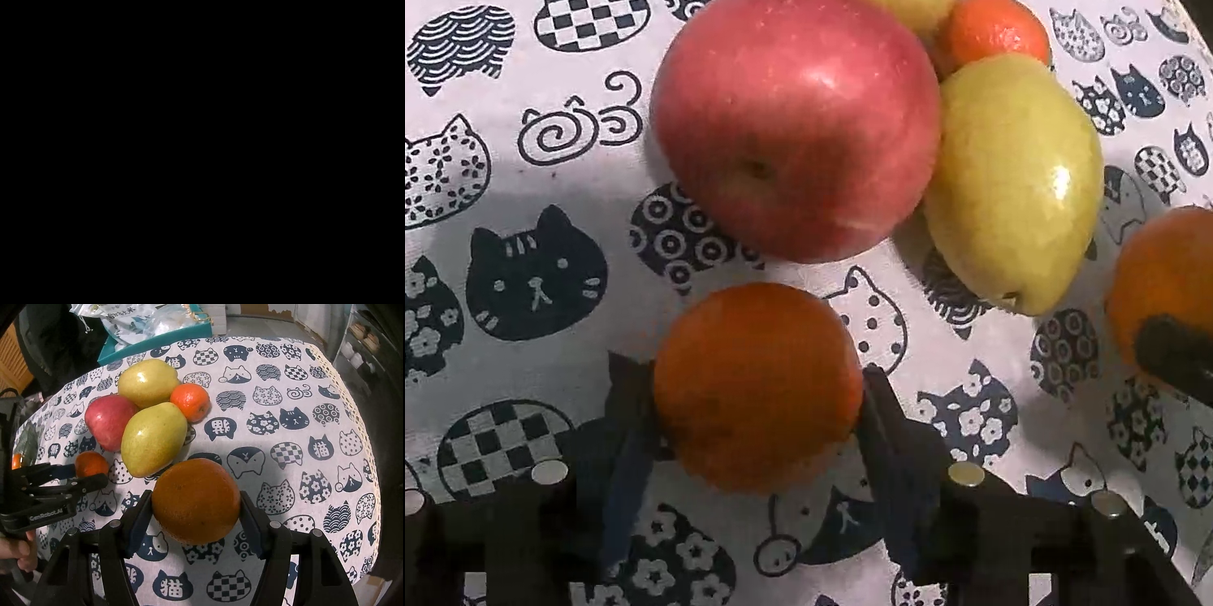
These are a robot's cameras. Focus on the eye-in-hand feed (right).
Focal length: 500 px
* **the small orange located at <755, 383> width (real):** 4 cm
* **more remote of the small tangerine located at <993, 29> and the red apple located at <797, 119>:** the small tangerine
